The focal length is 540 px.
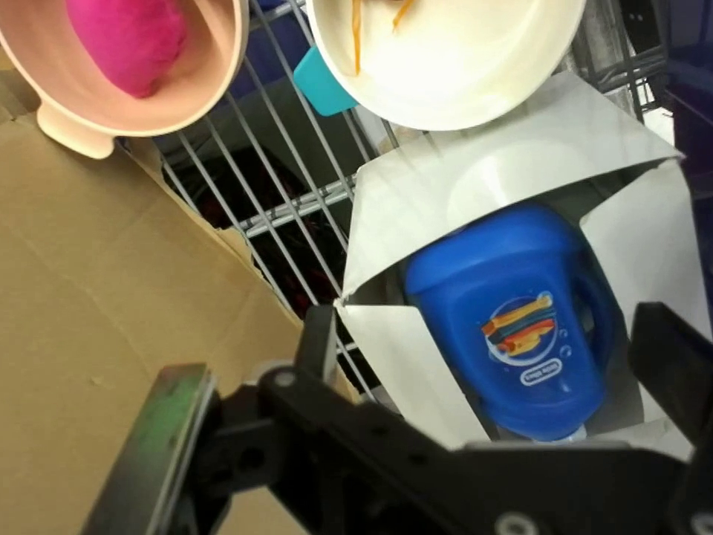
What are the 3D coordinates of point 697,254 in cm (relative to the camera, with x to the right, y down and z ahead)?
(13.5, -0.5, 20.9)

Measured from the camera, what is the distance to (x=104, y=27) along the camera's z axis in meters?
0.259

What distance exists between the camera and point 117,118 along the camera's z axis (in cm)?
29.3

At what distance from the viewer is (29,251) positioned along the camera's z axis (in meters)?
0.257

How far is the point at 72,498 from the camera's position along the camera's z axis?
23.6cm

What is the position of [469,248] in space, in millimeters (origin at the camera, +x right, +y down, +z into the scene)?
(46, -8, 218)

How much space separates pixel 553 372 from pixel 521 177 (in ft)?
0.267

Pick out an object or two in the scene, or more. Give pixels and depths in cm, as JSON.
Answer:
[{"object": "blue bottle", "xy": [508, 320], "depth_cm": 21.2}, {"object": "plushie", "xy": [129, 44], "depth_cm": 26.3}, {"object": "peach bowl", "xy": [207, 82], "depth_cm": 29.5}]

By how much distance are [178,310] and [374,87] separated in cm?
16.5

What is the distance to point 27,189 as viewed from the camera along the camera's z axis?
27.0cm

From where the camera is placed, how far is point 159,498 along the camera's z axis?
3.27 inches

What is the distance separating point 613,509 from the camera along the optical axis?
0.262ft

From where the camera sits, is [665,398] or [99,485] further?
[99,485]

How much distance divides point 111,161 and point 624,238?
278 mm

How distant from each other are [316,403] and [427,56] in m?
0.245

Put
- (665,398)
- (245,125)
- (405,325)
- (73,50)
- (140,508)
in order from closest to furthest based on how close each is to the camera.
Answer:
(140,508)
(665,398)
(405,325)
(73,50)
(245,125)

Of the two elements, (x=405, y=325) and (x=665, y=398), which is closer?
(x=665, y=398)

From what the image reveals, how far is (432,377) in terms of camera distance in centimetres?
23.3
